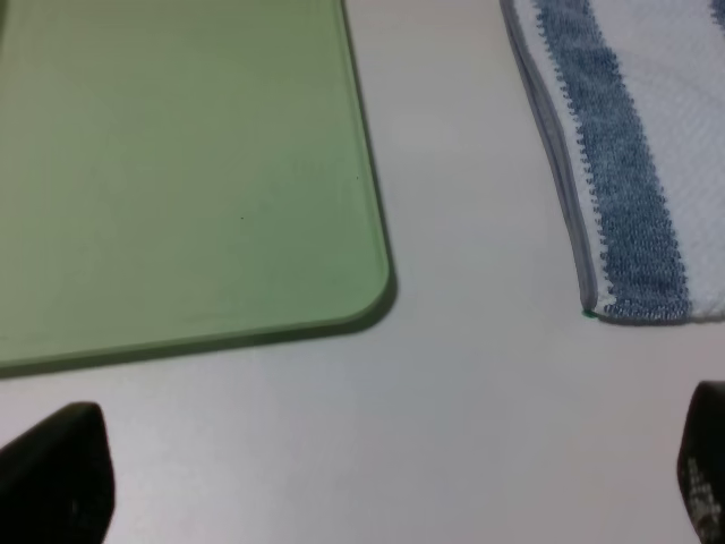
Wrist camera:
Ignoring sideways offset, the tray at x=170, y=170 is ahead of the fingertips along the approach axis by 33.7 centimeters.
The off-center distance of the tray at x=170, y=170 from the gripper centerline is 13.0 centimeters left.
